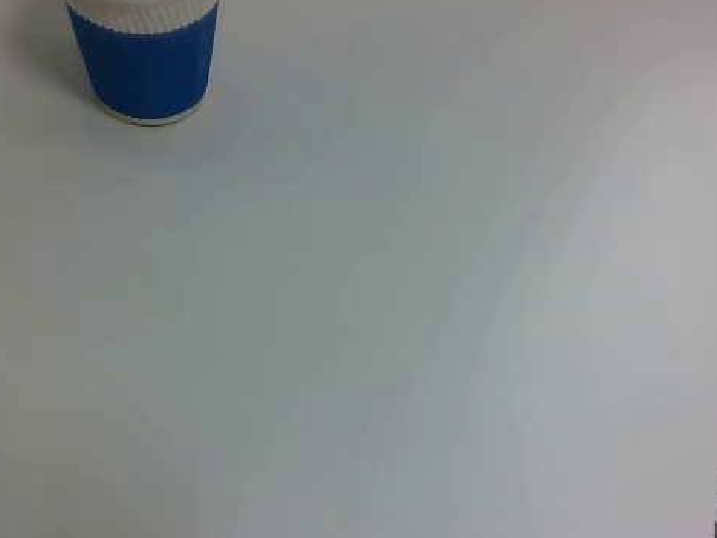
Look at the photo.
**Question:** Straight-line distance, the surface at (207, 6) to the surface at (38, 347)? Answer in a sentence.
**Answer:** My estimate is 13.4 cm.

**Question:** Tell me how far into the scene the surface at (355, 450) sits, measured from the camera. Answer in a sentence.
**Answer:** The camera is 29.9 cm from the surface at (355, 450).

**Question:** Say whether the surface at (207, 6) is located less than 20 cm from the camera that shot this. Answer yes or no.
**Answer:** No.

